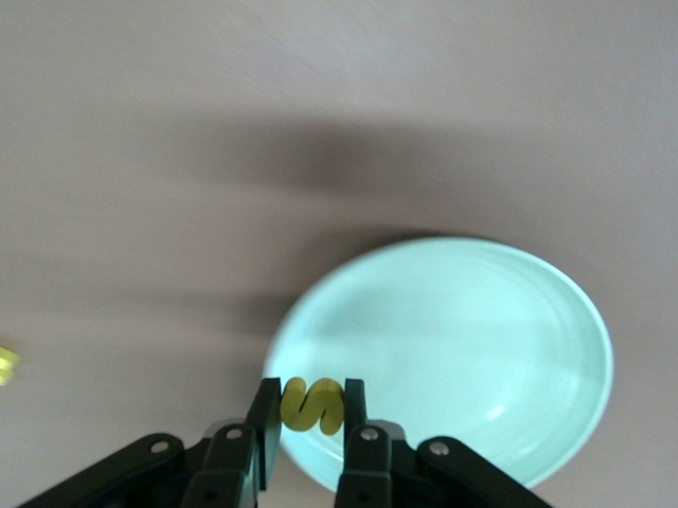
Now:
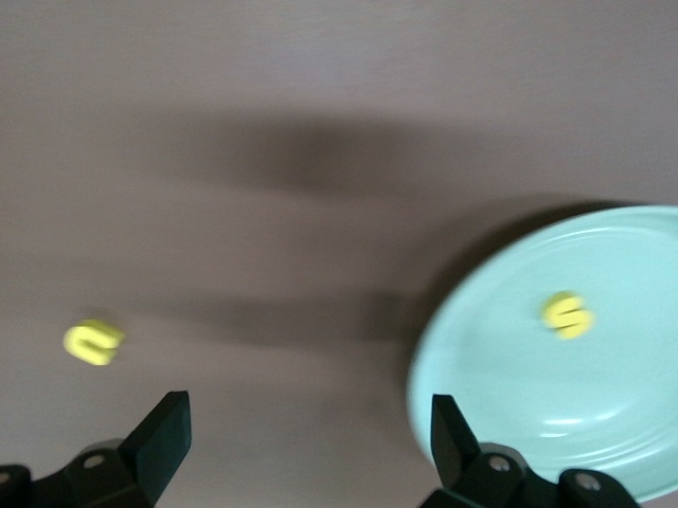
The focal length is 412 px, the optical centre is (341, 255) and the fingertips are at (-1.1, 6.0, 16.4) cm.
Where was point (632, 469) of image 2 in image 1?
[519, 460]
